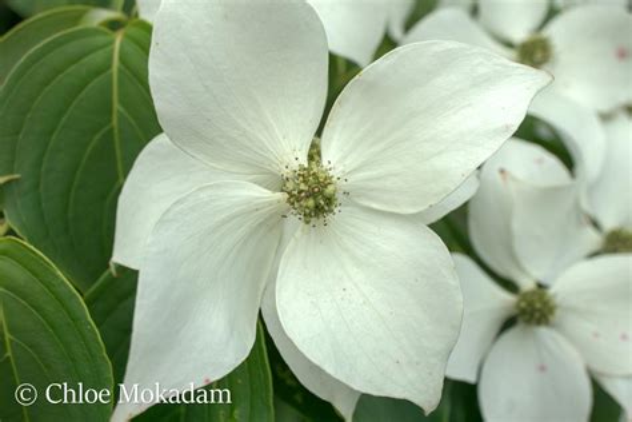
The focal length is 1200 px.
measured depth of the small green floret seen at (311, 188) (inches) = 8.3
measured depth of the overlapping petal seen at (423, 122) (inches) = 8.1
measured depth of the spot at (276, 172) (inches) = 8.5
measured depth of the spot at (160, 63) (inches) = 7.7
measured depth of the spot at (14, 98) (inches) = 9.0
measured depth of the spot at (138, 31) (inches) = 9.3
